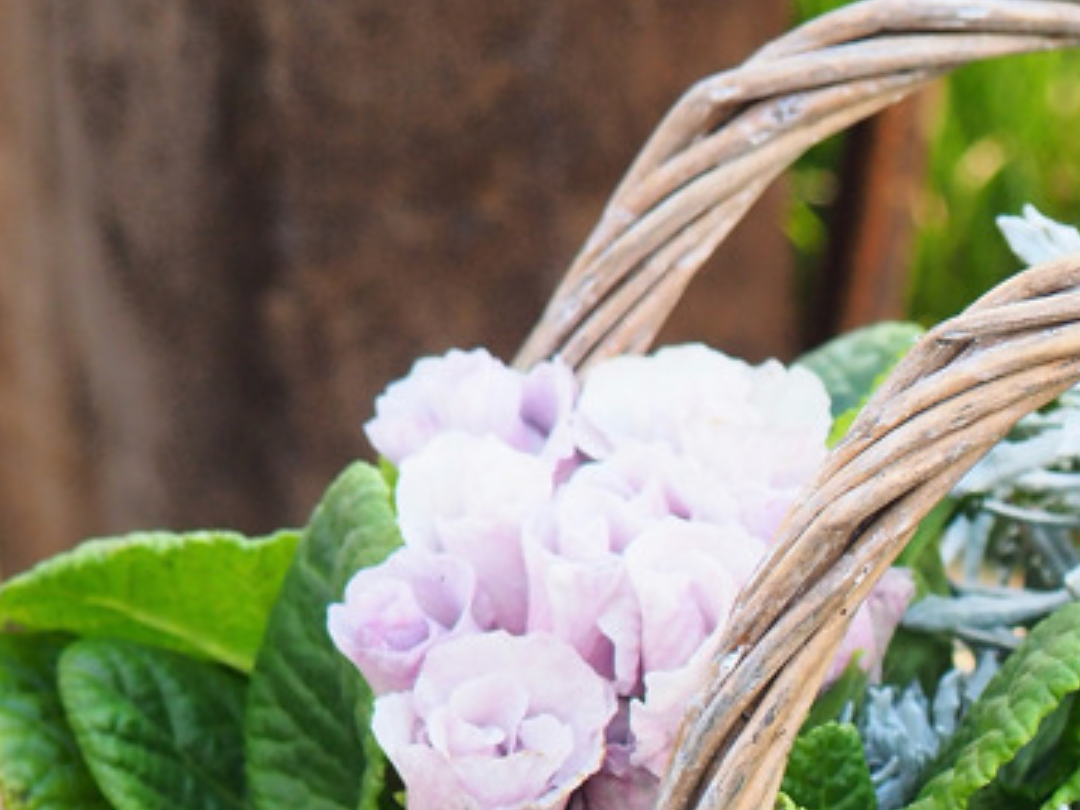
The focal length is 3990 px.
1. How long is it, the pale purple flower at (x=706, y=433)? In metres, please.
A ruler laid along the pale purple flower at (x=706, y=433) would read about 0.031 m.
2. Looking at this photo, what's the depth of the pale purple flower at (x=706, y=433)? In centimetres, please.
The pale purple flower at (x=706, y=433) is at a depth of 49.0 cm.
